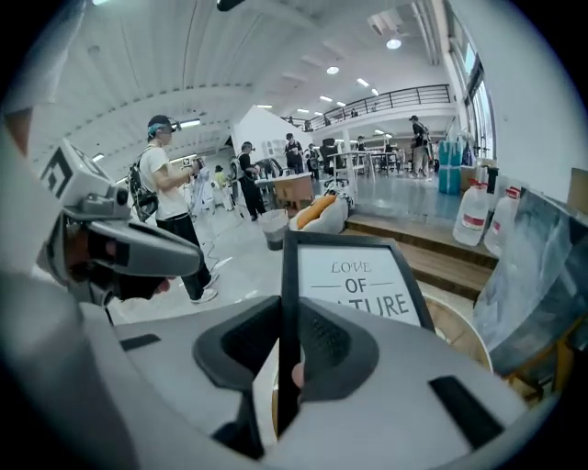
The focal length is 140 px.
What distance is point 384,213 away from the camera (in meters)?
1.50

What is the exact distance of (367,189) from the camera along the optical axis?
2.42 m

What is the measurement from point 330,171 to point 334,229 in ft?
7.00

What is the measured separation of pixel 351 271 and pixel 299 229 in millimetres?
1365

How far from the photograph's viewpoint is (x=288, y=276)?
123 mm

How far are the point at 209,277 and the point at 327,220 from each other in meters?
1.43

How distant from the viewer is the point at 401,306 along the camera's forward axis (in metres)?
0.11

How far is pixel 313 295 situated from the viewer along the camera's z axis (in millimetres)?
115

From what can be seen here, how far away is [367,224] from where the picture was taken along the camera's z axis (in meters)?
1.41

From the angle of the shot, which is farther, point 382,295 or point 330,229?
point 330,229

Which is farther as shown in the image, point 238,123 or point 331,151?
point 238,123

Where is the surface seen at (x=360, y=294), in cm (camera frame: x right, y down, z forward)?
(6.5, 6.2, 11.9)

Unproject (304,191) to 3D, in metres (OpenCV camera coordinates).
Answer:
(0.177, -0.627, 2.181)

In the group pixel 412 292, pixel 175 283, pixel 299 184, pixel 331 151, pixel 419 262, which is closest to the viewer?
pixel 412 292

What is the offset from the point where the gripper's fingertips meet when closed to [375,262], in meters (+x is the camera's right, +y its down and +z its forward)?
(0.095, -0.017, 0.028)

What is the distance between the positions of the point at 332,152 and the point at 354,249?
3.16 m

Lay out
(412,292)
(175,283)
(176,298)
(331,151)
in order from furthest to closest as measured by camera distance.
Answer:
1. (331,151)
2. (175,283)
3. (176,298)
4. (412,292)

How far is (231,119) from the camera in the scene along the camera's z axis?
3244 mm

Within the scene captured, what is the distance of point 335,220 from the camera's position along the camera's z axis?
1435 mm

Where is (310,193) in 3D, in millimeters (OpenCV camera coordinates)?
(274, -615, 2245)

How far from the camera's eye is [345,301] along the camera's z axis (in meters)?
0.12

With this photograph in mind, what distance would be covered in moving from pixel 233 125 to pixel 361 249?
16.236 feet

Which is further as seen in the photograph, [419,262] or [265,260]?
[265,260]

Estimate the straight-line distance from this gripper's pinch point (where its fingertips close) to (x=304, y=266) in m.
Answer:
0.03

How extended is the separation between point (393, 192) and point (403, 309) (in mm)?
2574

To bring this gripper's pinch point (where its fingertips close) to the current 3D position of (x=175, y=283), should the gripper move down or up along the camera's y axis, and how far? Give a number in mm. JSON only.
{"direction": "down", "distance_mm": 613}

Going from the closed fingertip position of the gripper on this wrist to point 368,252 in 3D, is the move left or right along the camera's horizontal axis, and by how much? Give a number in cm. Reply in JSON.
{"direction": "right", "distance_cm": 9.1}
